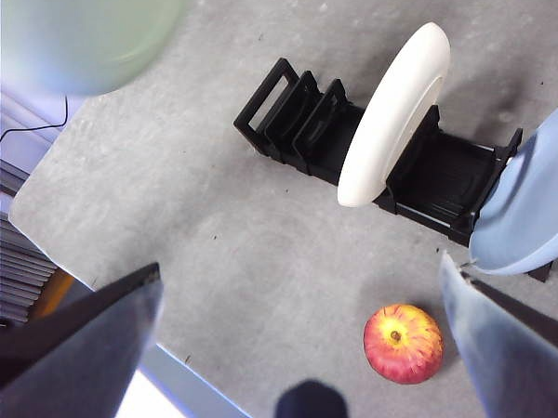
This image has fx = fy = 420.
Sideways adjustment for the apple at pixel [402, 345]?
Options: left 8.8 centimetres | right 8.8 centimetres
right 8.8 centimetres
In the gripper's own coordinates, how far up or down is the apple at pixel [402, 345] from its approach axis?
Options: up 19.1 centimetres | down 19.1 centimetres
down 19.1 centimetres
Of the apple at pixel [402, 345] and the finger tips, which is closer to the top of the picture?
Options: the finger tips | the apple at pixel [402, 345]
the finger tips
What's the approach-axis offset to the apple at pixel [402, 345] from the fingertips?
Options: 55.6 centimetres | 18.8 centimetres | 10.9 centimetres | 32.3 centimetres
18.8 centimetres
